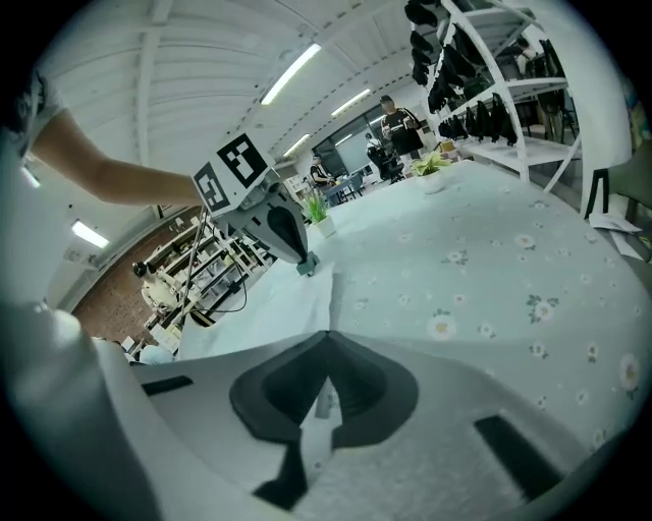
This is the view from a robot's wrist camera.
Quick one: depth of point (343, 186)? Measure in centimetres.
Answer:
~325.2 centimetres
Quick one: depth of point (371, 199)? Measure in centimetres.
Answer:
~50.6 centimetres
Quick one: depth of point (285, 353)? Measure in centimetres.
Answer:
~7.3 centimetres
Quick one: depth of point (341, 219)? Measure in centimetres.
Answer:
~48.5 centimetres
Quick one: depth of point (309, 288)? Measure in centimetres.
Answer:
~24.0 centimetres
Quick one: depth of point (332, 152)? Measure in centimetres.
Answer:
~476.7 centimetres
